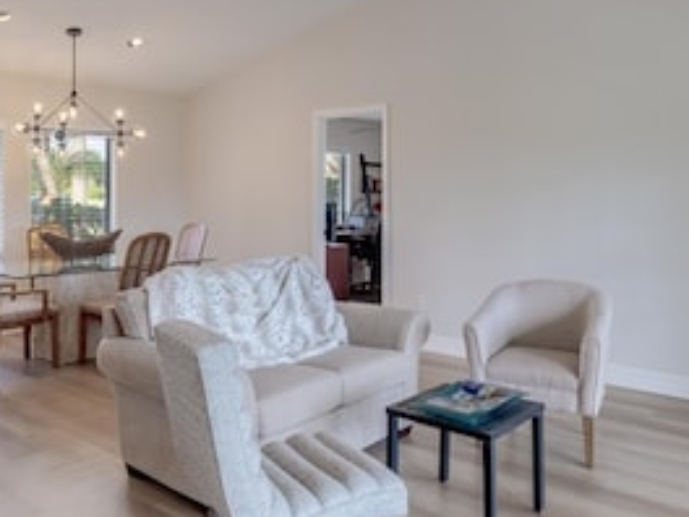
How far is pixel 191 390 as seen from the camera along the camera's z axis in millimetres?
2169

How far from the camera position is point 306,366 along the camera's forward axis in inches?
143

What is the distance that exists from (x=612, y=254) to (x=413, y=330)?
1805 mm

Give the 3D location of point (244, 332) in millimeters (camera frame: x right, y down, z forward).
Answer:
(-515, 360, 3692)

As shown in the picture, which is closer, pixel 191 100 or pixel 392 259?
pixel 392 259

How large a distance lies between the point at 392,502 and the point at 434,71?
4.11 metres

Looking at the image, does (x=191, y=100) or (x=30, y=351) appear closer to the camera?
(x=30, y=351)

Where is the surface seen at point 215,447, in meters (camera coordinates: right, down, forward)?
(-0.37, 0.52, 2.09)

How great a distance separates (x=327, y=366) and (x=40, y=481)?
143cm

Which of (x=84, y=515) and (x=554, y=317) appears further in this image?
(x=554, y=317)

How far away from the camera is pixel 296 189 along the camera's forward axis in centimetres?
690

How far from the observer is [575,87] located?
5.01 meters

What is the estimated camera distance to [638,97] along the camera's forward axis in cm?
475

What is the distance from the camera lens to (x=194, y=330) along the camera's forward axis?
227cm

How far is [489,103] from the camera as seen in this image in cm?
544

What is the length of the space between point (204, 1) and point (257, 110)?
1.75m

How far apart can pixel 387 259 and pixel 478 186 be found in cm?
109

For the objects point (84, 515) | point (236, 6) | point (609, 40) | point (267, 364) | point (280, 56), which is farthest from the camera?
point (280, 56)

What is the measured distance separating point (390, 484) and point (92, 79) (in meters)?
5.91

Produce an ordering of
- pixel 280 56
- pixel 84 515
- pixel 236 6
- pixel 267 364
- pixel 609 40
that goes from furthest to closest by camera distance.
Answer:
1. pixel 280 56
2. pixel 236 6
3. pixel 609 40
4. pixel 267 364
5. pixel 84 515

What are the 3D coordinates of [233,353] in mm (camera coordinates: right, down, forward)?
(-328, 268, 2135)

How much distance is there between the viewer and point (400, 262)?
6.11m

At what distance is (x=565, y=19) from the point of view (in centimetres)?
499
